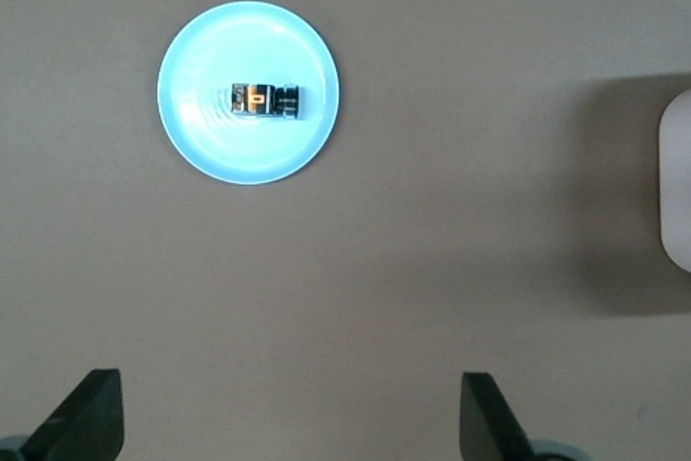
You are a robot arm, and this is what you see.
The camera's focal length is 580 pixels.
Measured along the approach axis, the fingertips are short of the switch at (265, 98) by 41.7cm.
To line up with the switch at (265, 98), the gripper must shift left.
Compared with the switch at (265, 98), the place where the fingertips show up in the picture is lower.
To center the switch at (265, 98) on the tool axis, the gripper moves 5.2cm to the left and 11.2cm up.
